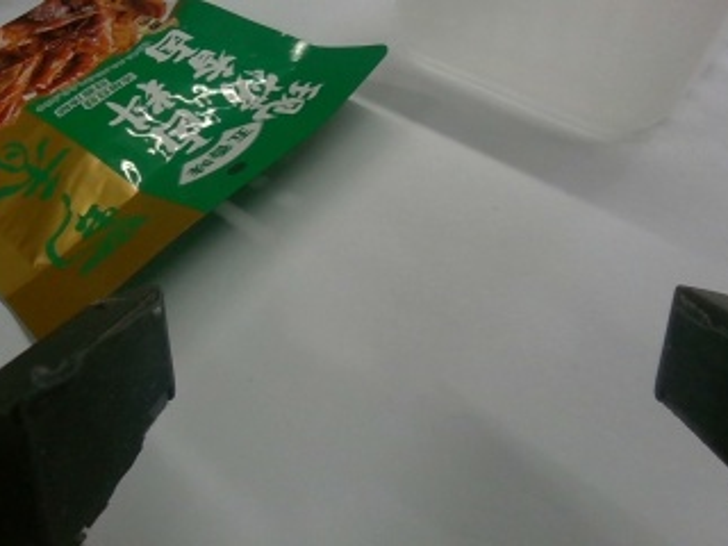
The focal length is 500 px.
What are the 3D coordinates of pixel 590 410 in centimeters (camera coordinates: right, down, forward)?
(6.5, 3.9, 14.0)

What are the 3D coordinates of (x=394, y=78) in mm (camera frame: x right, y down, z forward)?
(15, -93, 235)

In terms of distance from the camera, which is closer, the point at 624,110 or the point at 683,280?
the point at 683,280

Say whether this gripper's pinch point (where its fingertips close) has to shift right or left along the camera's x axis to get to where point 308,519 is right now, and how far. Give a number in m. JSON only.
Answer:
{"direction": "left", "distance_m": 0.025}

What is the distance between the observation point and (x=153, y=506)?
0.13m

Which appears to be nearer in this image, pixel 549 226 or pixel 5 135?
pixel 549 226

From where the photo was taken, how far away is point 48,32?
0.26 m

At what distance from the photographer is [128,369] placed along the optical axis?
0.07 m

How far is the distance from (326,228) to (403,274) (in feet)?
0.12

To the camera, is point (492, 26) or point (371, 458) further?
point (492, 26)

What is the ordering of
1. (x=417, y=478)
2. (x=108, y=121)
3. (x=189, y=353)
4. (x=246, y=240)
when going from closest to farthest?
(x=417, y=478) < (x=189, y=353) < (x=246, y=240) < (x=108, y=121)

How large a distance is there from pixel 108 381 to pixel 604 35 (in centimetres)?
18.1

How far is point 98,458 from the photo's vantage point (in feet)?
0.22

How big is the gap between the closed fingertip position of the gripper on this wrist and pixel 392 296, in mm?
54

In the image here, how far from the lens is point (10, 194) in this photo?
0.20m

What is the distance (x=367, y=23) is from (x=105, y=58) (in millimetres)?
133

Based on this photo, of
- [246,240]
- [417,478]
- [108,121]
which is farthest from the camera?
[108,121]

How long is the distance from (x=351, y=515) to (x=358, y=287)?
71 mm

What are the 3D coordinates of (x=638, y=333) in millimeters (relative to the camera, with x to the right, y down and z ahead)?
(85, 19, 152)

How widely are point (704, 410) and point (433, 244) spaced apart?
0.11 meters

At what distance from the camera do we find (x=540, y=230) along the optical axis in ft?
0.58

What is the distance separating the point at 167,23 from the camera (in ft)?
0.81

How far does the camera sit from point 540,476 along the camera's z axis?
13.2cm

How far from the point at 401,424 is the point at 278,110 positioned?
13.1cm

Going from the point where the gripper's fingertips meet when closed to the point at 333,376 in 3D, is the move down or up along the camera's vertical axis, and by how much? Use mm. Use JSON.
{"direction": "down", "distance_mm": 25}

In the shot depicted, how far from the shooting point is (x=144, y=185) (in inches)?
7.52

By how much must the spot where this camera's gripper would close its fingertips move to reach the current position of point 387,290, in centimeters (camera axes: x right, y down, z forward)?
(-0.2, -0.1, 5.5)
